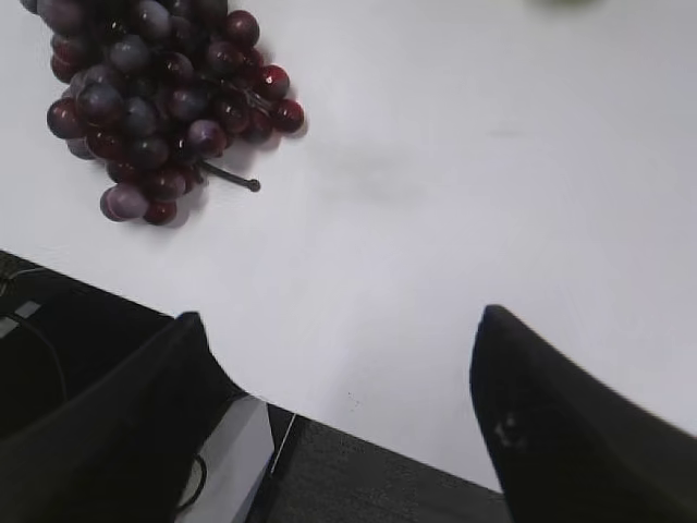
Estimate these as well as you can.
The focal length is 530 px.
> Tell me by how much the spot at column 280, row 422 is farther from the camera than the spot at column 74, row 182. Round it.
Around 77 centimeters.
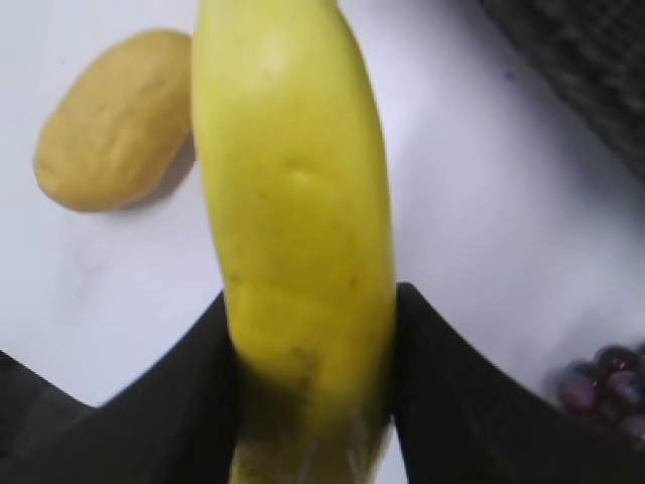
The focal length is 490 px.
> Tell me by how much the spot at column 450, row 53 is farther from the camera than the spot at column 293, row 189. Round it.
Around 18 centimeters.
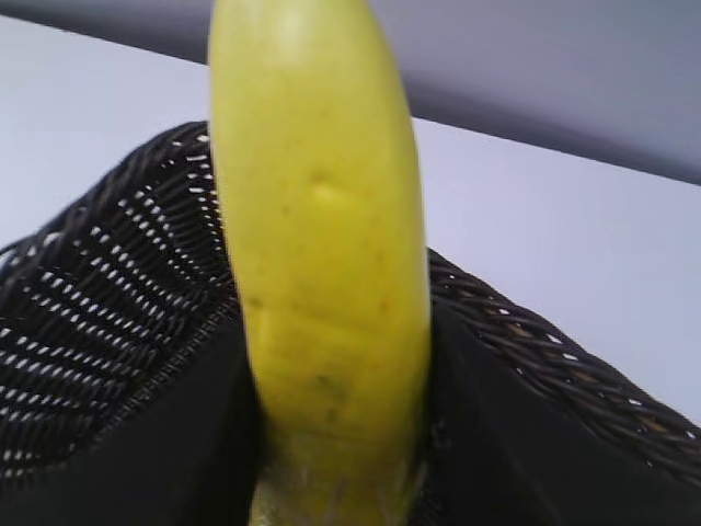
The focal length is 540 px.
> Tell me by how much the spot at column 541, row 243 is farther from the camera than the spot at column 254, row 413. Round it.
Around 20 centimeters.
